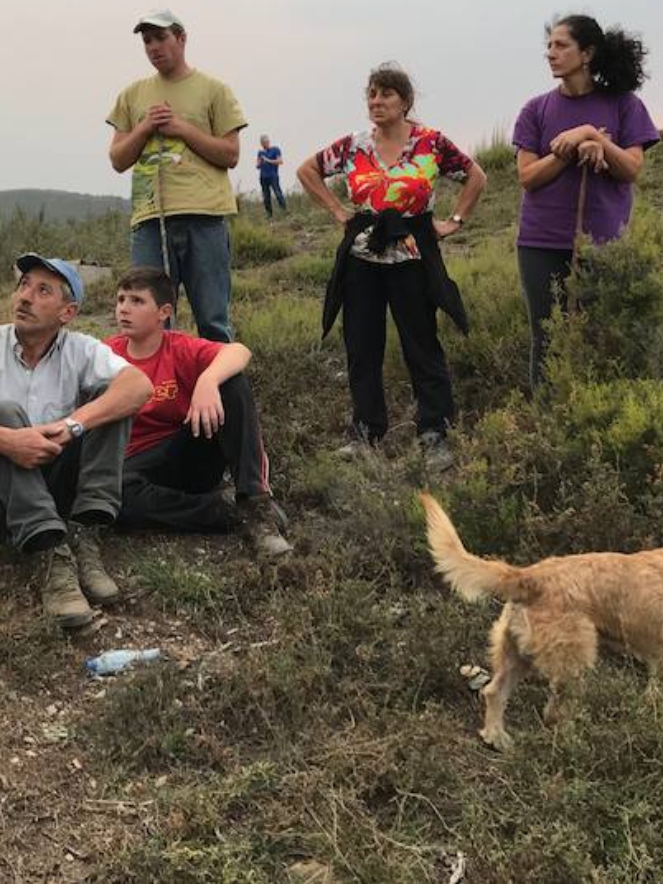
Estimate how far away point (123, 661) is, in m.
3.180
